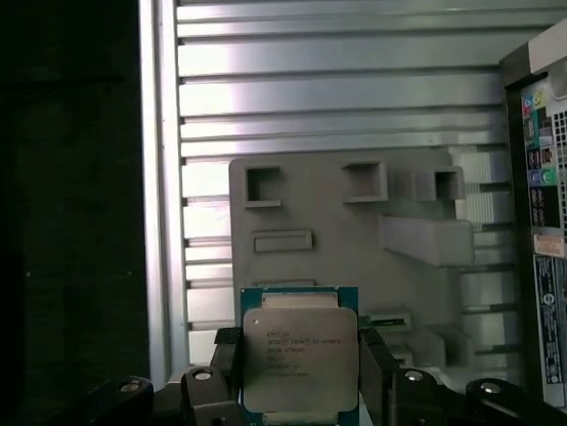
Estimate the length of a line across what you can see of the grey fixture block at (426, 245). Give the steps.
Physical span ≈ 2.8 cm
Edge pixels: (425, 263), (428, 220)
Apparent span = √((428 − 425)² + (263 − 220)²) = 43 px
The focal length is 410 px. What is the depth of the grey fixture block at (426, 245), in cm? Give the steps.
Depth = focal length × physical span ÷ apparent span = 410 × 2.8 ÷ 43 = 26.7 cm
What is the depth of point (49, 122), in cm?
122.7
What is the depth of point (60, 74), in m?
1.230
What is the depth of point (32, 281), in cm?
120.3
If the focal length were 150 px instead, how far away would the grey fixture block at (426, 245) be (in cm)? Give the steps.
Depth = focal length × physical span ÷ apparent span = 150 × 2.8 ÷ 43 = 9.8 cm
